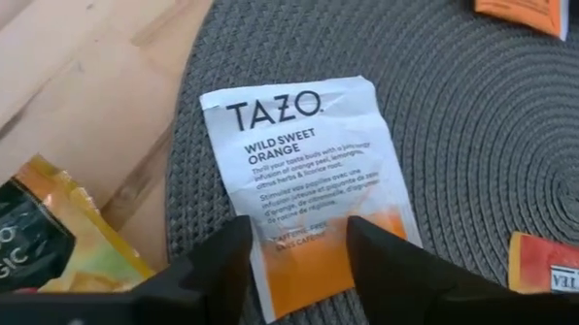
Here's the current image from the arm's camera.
<question>Which direction, left or right, must x grow across the image so that the white TAZO packet @ x=307, y=156 gets a smaller x than the yellow mango packet @ x=46, y=243?</question>
<answer>left</answer>
<question>When the yellow mango packet @ x=46, y=243 is pulled away from the white TAZO packet @ x=307, y=156, which side of the yellow mango packet @ x=46, y=243 goes first, left or right?</question>
<answer>left</answer>
